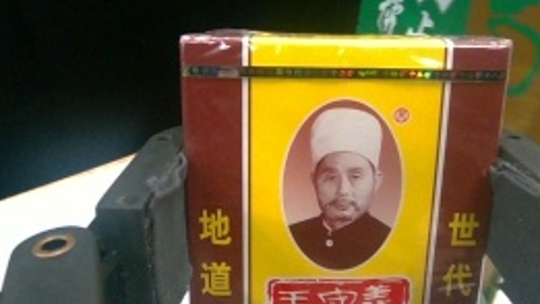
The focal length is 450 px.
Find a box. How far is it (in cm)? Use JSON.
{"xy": [344, 125], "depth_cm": 8.4}
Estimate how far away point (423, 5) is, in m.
0.215
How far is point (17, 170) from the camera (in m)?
1.136
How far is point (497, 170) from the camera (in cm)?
8.4
